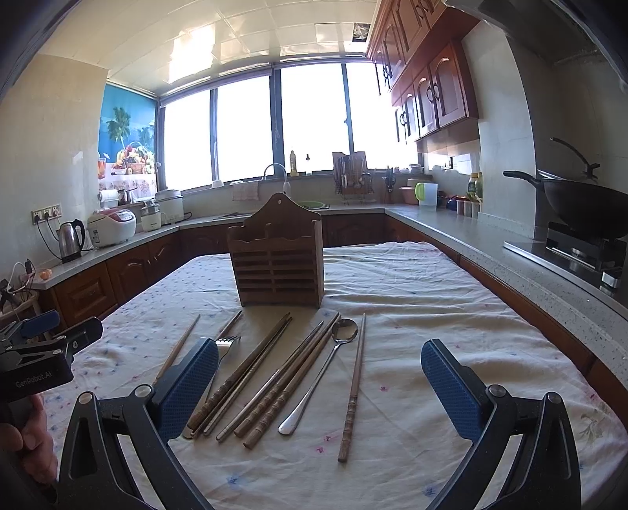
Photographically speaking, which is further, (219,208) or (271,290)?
(219,208)

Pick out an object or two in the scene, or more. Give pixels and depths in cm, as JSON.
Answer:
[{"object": "tablecloth", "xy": [412, 297], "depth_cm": 38.1}]

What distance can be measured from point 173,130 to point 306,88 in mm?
1453

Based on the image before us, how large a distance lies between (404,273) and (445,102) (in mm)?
1009

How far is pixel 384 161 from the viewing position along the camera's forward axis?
6.433 feet

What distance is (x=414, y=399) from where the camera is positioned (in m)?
0.189

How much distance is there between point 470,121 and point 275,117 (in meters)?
1.721

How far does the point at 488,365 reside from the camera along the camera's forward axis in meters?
0.203

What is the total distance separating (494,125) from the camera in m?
0.609

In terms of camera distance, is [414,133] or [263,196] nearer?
[414,133]

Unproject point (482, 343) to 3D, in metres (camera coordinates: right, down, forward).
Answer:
(0.208, 0.095, 0.246)

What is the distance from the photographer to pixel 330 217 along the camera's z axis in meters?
1.450

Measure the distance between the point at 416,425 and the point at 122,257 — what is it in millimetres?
1396

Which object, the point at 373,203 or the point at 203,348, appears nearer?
the point at 203,348

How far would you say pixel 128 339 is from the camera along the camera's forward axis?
0.945 feet

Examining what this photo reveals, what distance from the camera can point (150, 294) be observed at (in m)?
0.466

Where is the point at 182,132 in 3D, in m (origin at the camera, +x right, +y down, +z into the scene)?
(-1.429, -1.431, 1.929)

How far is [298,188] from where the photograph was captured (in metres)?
1.894
